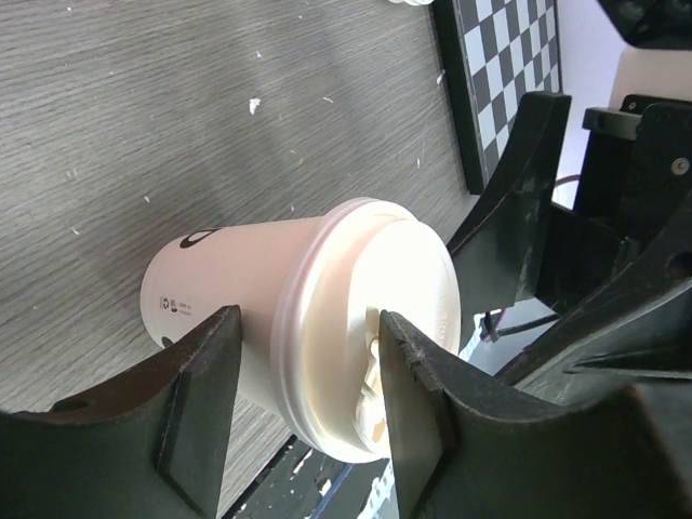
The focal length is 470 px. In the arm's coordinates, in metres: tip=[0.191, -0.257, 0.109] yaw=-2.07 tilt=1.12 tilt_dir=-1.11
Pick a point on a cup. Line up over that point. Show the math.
Cup: pixel (314, 273)
Spot straight below the gripper: (307, 318)
Error right in the image ≈ -0.006 m
Error up in the image ≈ 0.015 m
Image right, in the arm's axes = (cos(yaw), sin(yaw)) = (cos(-2.07), sin(-2.07)) = (-0.479, -0.878)
Image up, in the arm's axes = (-sin(yaw), cos(yaw)) = (0.878, -0.479)
Move = error right × image right + error up × image up = -0.006 × (-0.479, -0.878) + 0.015 × (0.878, -0.479) = (0.016, -0.002) m
New position = tip + move = (0.191, -0.257) + (0.016, -0.002) = (0.207, -0.259) m
Distance to move = √(0.016² + (-0.002)²) = 0.016 m
Lined up already (within 0.02 m)? 0.016 < 0.02, so yes
